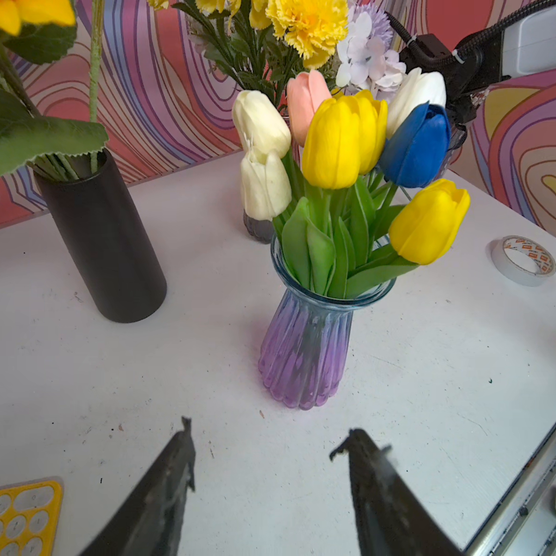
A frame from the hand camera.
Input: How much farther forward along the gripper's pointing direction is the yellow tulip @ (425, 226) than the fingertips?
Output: Around 0.09 m to go.
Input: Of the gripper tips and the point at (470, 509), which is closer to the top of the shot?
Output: The gripper tips are closer to the top edge than the point at (470, 509).
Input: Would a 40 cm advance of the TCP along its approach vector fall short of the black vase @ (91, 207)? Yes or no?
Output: No
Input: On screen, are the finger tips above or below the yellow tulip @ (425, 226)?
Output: In the frame, the finger tips are below the yellow tulip @ (425, 226).
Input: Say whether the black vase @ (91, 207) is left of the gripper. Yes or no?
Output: Yes
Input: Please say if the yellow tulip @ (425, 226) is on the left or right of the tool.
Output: Right, I think.
